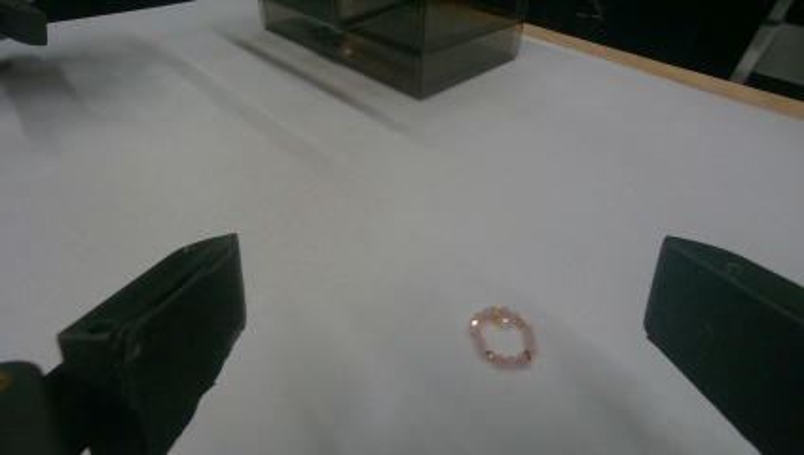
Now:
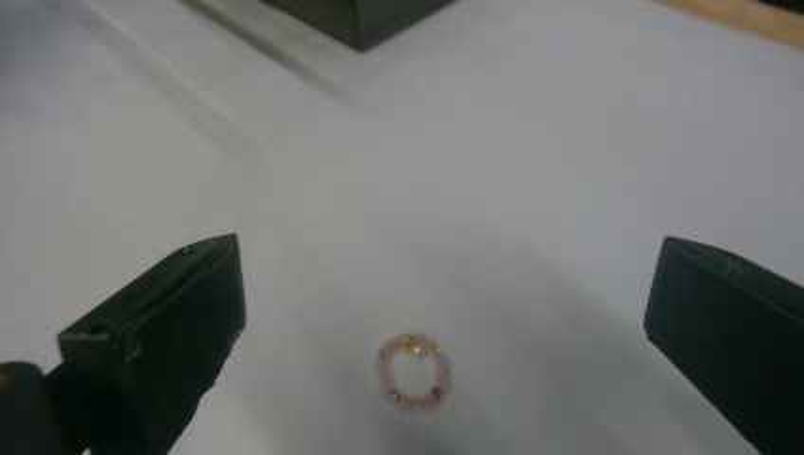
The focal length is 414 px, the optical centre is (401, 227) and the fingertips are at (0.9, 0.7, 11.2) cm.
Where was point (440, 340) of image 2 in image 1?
[522, 314]
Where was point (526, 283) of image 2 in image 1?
[591, 272]
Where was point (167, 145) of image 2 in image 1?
[255, 158]
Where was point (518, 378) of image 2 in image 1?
[597, 345]
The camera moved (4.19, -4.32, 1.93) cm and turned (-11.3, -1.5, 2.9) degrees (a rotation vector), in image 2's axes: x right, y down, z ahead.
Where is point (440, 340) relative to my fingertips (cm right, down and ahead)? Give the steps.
Same point in image 1: (522, 314)
Lens distortion: small
With the camera's turn undone = (522, 314) rotated by (11.3, 1.5, -2.9) degrees = (533, 225)
Shift in y = 225 - 340 = -115 px
Pixels from centre = 225 - 227 = -2 px
Depth = (focal length * move down - pixels from centre * move ahead) / shift = (414 * (-4.32) - (-2) * 1.93) / (-115) = (-1788.48 - (-3.86)) / (-115) = -1784.62 / (-115) = 15.5 cm
Right of the camera = (x - centre x) * depth / focal length = (440 - 401) * 15.5 / 414 = 1.5 cm
Down from the camera = (y - centre y) * depth / focal length = (340 - 227) * 15.5 / 414 = 4.2 cm
From the fingertips = (right, down, depth) - fingertips = (1.5, 4.2, 15.5) - (0.9, 0.7, 11.2) = (0.6, 3.5, 4.3) cm
Would closing now pinch that exact spot? no
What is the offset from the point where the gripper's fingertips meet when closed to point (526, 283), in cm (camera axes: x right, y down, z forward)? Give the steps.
Same point in image 1: (591, 272)
Lens distortion: small
With the camera's turn undone = (591, 272) rotated by (11.3, 1.5, -2.9) degrees = (604, 180)
Shift in y = 180 - 283 = -103 px
Pixels from centre = 180 - 227 = -47 px
Depth = (focal length * move down - pixels from centre * move ahead) / shift = (414 * (-4.32) - (-47) * 1.93) / (-103) = (-1788.48 - (-90.71)) / (-103) = -1697.77 / (-103) = 16.5 cm
Right of the camera = (x - centre x) * depth / focal length = (526 - 401) * 16.5 / 414 = 5.0 cm
Down from the camera = (y - centre y) * depth / focal length = (283 - 227) * 16.5 / 414 = 2.2 cm
From the fingertips = (right, down, depth) - fingertips = (5.0, 2.2, 16.5) - (0.9, 0.7, 11.2) = (4.1, 1.5, 5.3) cm
Would closing now pinch that exact spot? no
